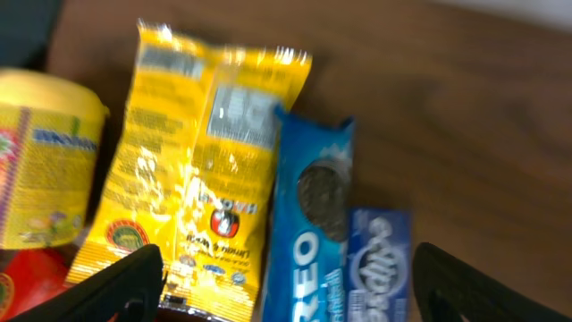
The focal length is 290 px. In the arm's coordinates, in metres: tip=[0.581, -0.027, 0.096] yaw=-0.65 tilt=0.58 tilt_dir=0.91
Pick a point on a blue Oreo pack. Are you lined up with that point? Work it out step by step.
Blue Oreo pack: at (307, 233)
Where the gripper would land: (282, 241)
Offset right in the picture ≈ 0.014 m
Offset up in the picture ≈ 0.005 m
Picture right, in the arm's axes = (cos(yaw), sin(yaw)) = (cos(-0.65), sin(-0.65)) = (0.796, -0.605)
Picture up, in the arm's axes = (-sin(yaw), cos(yaw)) = (0.605, 0.796)
Move = offset right * picture right + offset up * picture up = 0.014 * (0.796, -0.605) + 0.005 * (0.605, 0.796) = (0.014, -0.004) m
Goal = tip + move = (0.581, -0.027) + (0.014, -0.004) = (0.595, -0.031) m
Length of the move = sqrt(0.014^2 + (-0.004)^2) = 0.015 m
Lined up (within 0.02 m)? 0.015 < 0.02, so yes
